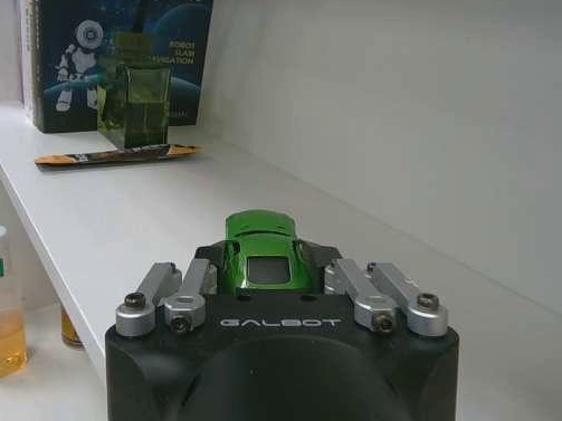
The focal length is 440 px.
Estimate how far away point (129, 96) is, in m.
0.421
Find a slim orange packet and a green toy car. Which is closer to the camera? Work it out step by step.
Slim orange packet: at (116, 156), depth ≈ 40.6 cm
Green toy car: at (269, 251), depth ≈ 18.8 cm
Depths: 18.8 < 40.6
Answer: green toy car
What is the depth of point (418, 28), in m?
0.312
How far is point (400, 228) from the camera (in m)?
0.343
